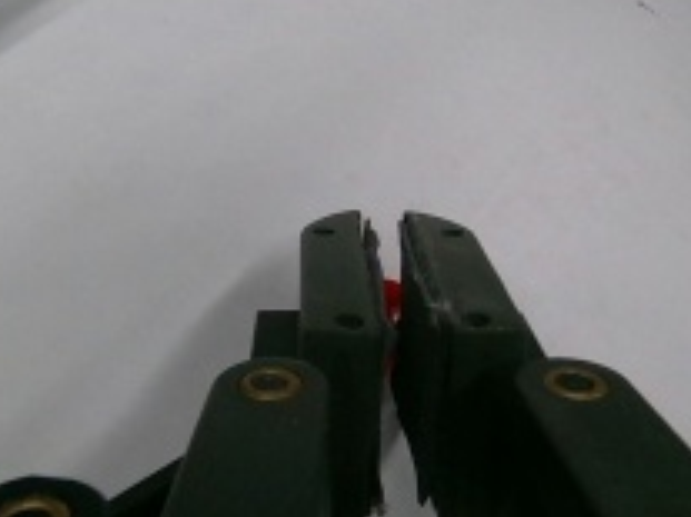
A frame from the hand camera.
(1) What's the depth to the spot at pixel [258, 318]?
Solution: 97 mm.
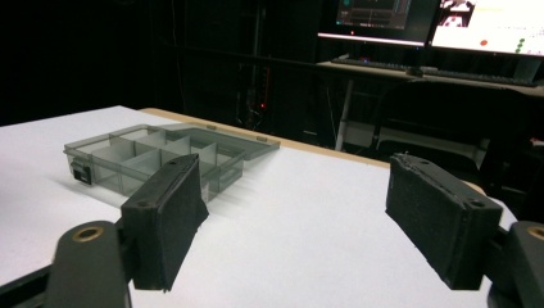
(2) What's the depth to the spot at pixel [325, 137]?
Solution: 2088 mm.
